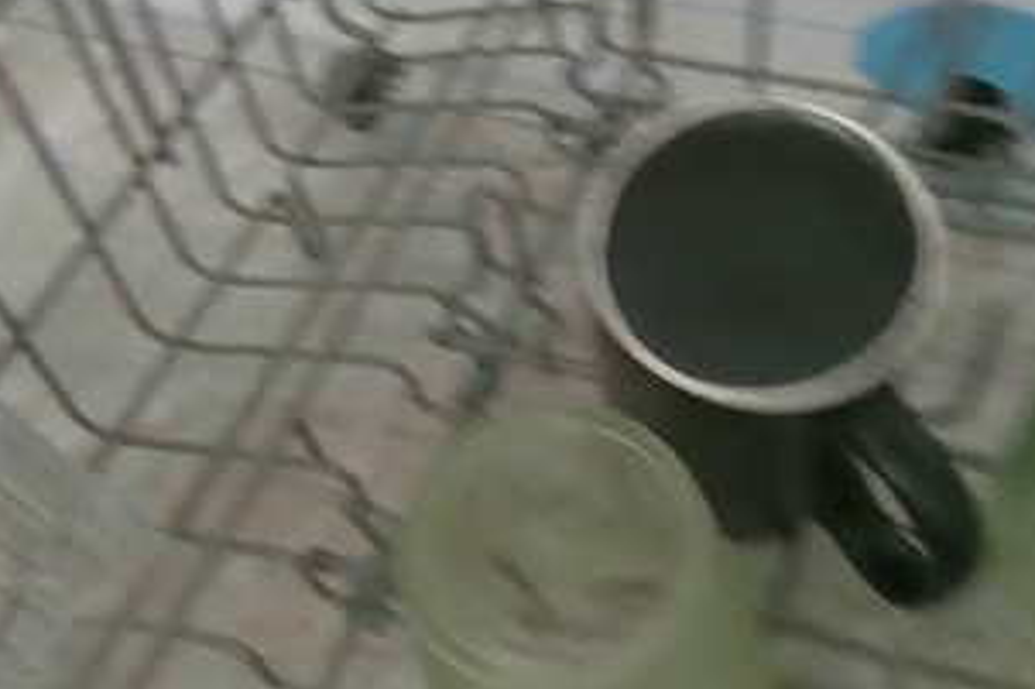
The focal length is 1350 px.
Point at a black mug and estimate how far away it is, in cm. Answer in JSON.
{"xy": [759, 241], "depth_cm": 30.4}
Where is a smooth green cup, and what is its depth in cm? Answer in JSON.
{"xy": [570, 570], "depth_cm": 24.4}
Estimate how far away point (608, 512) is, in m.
0.249
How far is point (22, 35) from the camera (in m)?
0.619
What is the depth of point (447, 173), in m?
0.520
